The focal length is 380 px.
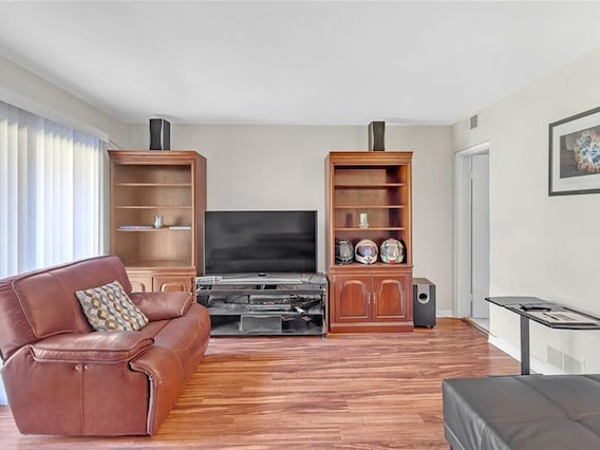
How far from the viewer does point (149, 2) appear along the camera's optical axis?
1.98 m

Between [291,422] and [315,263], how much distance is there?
2172mm

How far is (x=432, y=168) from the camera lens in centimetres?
492

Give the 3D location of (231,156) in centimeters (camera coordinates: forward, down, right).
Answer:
(475, -86, -86)

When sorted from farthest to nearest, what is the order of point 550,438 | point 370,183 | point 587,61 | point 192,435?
1. point 370,183
2. point 587,61
3. point 192,435
4. point 550,438

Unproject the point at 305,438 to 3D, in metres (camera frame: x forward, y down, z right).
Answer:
(2.26, 1.27, 0.03)

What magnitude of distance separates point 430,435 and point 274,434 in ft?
3.08

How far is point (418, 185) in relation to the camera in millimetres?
4922

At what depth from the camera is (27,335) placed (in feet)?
7.12

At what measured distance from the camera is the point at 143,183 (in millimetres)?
4547

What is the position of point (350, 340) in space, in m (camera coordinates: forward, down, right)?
(4.05, 1.23, 0.53)

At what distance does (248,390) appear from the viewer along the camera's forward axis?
288 centimetres

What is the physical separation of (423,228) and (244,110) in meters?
2.67

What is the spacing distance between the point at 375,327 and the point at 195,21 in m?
3.48

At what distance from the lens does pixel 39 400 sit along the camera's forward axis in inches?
83.9

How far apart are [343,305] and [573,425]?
110 inches

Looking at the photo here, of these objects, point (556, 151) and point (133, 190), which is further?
point (133, 190)

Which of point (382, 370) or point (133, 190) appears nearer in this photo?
point (382, 370)

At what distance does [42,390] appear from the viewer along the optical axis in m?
2.12

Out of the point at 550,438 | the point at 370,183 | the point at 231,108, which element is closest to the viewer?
the point at 550,438

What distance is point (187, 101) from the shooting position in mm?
3749

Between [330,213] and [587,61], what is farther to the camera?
[330,213]

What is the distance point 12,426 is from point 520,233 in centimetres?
417
